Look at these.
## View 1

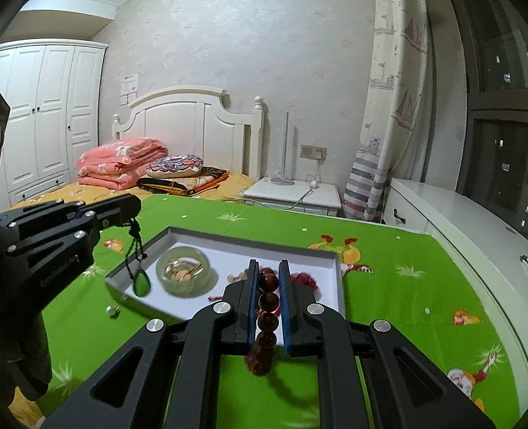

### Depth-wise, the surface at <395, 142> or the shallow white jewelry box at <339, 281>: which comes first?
shallow white jewelry box at <339, 281>

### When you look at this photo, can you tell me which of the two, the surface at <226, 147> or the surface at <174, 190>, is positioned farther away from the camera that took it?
surface at <226, 147>

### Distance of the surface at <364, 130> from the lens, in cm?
101.2

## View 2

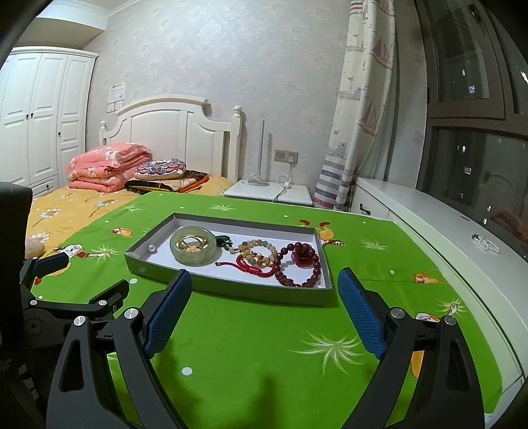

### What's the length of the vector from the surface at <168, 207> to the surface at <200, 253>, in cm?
27.8

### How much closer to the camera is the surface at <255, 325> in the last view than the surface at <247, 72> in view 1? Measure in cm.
107.3

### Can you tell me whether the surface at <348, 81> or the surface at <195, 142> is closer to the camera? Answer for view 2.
surface at <348, 81>

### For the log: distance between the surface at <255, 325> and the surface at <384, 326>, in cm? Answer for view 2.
17.6

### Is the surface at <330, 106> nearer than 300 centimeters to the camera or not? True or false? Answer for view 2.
True.

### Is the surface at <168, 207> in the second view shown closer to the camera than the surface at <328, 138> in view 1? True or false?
True.

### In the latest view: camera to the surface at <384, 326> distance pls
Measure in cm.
6.5

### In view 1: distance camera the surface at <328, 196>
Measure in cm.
118.4

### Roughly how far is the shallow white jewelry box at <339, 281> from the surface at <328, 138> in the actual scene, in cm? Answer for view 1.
126.2

